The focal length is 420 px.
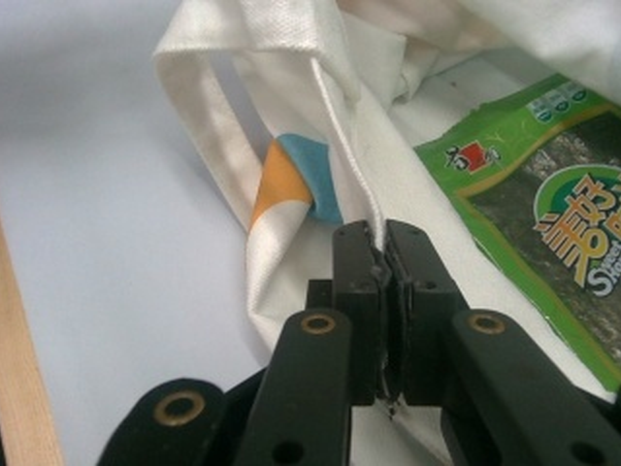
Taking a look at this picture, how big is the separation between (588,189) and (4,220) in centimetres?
27.9

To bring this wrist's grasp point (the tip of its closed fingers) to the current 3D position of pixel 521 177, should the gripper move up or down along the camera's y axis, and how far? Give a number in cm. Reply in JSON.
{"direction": "up", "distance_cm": 2.9}

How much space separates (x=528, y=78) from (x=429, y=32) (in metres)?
0.061

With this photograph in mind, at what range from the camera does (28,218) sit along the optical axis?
0.750ft

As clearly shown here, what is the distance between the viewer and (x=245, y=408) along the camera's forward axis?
2.49 inches

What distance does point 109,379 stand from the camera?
0.592ft

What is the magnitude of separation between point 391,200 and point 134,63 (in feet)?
0.727

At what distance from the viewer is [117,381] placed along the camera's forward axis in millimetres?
179

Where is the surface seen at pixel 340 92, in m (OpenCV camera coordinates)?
(0.009, -0.043, 0.127)

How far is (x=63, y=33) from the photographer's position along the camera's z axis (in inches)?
11.77

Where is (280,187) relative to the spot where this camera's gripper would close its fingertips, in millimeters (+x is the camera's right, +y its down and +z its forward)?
(-28, -24, 54)

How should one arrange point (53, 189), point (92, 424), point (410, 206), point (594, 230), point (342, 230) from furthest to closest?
point (53, 189), point (92, 424), point (594, 230), point (410, 206), point (342, 230)

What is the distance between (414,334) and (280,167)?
106 mm

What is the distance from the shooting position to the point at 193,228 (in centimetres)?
20.9

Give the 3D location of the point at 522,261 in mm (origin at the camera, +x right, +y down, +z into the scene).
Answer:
(76, 10, 146)

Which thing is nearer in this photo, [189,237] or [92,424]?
[92,424]

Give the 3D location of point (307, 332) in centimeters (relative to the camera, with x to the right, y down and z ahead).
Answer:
(0.0, 1.6, 6.9)

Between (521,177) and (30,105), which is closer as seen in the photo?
(521,177)

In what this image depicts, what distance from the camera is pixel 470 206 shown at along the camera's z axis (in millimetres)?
159

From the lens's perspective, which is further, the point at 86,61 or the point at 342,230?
the point at 86,61

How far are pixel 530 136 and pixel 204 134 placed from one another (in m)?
0.139

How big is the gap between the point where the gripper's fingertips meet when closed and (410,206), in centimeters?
2.6

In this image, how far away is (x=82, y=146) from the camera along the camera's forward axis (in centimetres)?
24.7

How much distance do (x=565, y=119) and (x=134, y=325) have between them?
0.679ft

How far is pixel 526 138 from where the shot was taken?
17.1 cm

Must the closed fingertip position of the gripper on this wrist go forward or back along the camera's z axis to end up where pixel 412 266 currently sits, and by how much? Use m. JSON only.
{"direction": "back", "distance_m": 0.030}

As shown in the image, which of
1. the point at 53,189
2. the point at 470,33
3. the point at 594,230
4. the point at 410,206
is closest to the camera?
the point at 410,206
